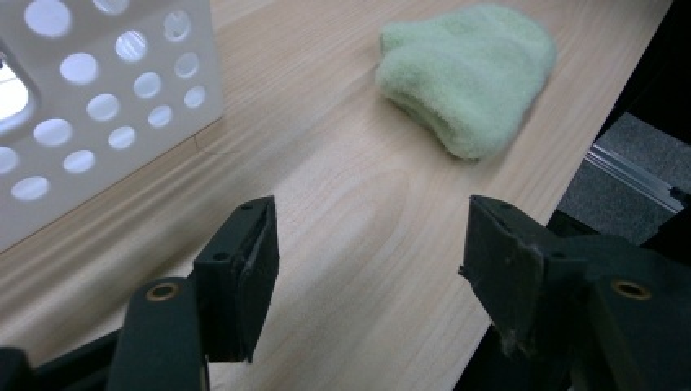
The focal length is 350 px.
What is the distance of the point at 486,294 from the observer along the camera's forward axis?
0.279 feet

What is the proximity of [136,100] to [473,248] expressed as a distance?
114 millimetres

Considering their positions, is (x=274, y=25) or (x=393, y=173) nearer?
(x=393, y=173)

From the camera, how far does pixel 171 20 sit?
0.105m

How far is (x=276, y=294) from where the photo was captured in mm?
122

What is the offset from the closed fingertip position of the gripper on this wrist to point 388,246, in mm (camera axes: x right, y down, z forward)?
(7, 14, 25)

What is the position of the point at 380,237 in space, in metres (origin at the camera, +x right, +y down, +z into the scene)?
(0.014, 0.017, 0.139)

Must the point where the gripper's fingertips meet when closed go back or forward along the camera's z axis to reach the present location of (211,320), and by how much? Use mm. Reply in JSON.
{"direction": "back", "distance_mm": 46}

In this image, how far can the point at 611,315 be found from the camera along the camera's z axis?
0.054 metres

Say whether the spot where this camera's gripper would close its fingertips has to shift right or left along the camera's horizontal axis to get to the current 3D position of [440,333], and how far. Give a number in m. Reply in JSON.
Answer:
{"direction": "right", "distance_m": 0.023}

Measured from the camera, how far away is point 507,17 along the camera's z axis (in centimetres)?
19.5

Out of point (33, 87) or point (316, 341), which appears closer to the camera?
point (33, 87)

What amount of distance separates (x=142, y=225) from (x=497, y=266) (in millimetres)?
119

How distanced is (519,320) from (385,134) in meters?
0.112

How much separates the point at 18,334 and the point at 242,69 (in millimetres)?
135

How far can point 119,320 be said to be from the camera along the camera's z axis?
4.37 inches

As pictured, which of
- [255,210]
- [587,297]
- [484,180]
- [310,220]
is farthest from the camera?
[484,180]

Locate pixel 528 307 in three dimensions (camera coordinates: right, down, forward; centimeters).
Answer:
(3.6, 2.2, 6.8)

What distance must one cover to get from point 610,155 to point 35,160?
4.819ft

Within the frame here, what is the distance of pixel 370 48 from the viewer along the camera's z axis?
0.655ft

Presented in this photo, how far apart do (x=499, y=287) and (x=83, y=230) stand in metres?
0.135

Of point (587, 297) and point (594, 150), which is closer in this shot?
point (587, 297)

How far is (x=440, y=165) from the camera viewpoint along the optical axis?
0.534ft

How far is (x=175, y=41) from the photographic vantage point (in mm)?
111

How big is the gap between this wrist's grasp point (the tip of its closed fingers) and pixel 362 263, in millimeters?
28

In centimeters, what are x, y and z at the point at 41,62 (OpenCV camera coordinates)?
(-7.4, -3.2, 8.5)

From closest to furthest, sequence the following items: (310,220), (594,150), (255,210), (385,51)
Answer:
1. (255,210)
2. (310,220)
3. (385,51)
4. (594,150)
